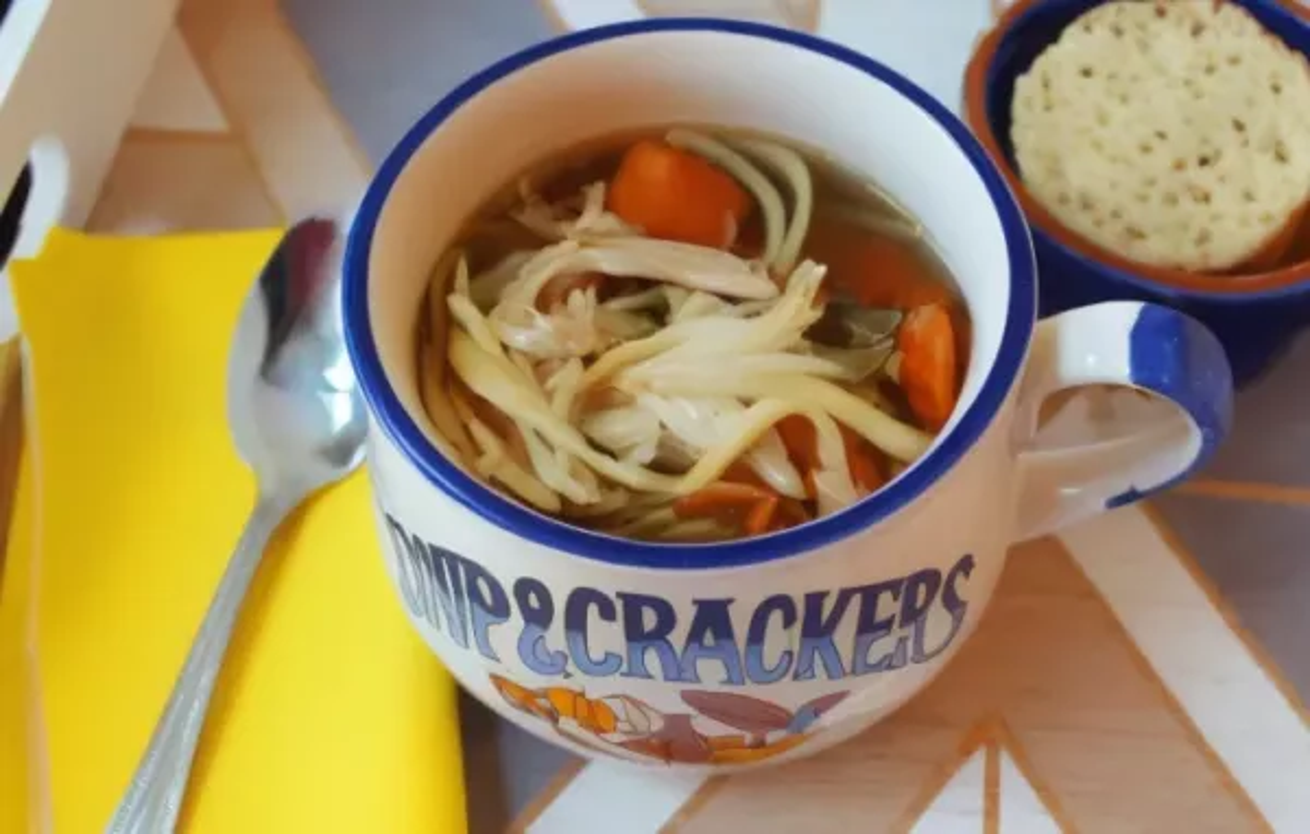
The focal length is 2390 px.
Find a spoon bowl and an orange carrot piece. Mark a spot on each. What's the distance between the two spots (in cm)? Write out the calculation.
Spoon bowl: at (295, 367), depth ≈ 45.8 cm
Orange carrot piece: at (677, 195), depth ≈ 41.7 cm
Offset in the image plane ≈ 7.9 cm
Depth offset = 45.8 - 41.7 = 4.1 cm
Total distance = sqrt(offset in the image plane^2 + depth offset^2) = sqrt(7.9^2 + 4.1^2) = 8.9 cm
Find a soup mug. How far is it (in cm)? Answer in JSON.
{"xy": [778, 590], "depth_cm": 35.3}
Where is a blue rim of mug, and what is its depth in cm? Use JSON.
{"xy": [717, 549], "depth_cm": 34.7}
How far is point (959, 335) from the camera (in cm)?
39.6
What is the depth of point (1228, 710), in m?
0.427
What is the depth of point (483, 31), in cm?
53.8
